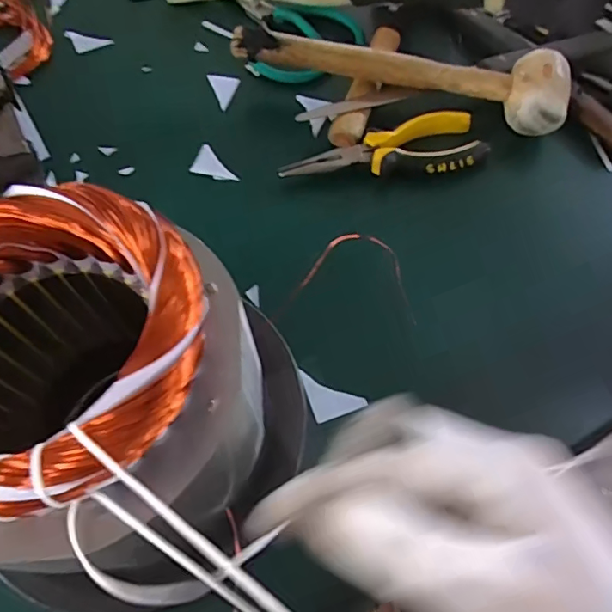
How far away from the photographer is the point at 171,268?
195 millimetres

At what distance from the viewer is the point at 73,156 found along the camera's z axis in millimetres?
443

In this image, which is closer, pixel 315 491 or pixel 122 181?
pixel 315 491

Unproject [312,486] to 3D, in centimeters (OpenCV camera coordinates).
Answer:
(0.2, 6.0, 17.7)

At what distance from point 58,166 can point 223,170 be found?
139 mm

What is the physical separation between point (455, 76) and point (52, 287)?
338mm

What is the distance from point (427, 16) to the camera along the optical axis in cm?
52.4

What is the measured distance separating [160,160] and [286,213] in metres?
0.12

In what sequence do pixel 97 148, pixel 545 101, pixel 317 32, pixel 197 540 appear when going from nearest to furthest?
pixel 197 540 < pixel 545 101 < pixel 97 148 < pixel 317 32

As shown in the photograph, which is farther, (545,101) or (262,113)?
(262,113)

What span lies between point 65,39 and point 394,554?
0.56 m

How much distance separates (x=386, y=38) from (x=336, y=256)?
0.703ft

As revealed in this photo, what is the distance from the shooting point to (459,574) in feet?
0.53

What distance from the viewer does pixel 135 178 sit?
429 millimetres

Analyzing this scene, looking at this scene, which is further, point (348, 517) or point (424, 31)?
point (424, 31)

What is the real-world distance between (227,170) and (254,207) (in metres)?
0.04

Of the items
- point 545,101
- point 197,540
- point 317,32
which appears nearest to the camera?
point 197,540

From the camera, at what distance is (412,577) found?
164 mm

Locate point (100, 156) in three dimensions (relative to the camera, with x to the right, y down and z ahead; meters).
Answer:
(-0.172, -0.126, 0.444)

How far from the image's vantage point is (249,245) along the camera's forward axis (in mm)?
415

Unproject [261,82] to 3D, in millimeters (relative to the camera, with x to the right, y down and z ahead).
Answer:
(-40, -202, 479)

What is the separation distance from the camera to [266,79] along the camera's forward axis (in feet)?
1.58

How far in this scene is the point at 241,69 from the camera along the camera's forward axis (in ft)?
1.60
